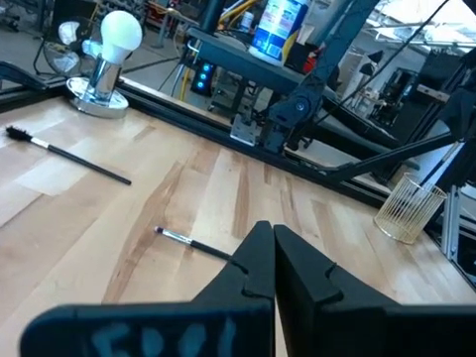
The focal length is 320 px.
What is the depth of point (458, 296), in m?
0.466
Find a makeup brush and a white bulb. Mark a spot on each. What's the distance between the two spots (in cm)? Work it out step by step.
Makeup brush: pixel (18, 134), depth ≈ 36.1 cm
White bulb: pixel (121, 31), depth ≈ 47.0 cm
Difference across the image ≈ 18.4 cm
Depth difference = 47.0 − 36.1 = 10.9 cm
Distance = √(difference across the image² + depth difference²) = √(18.4² + 10.9²) = 21.4 cm
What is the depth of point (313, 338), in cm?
6.3
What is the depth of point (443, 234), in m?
0.607
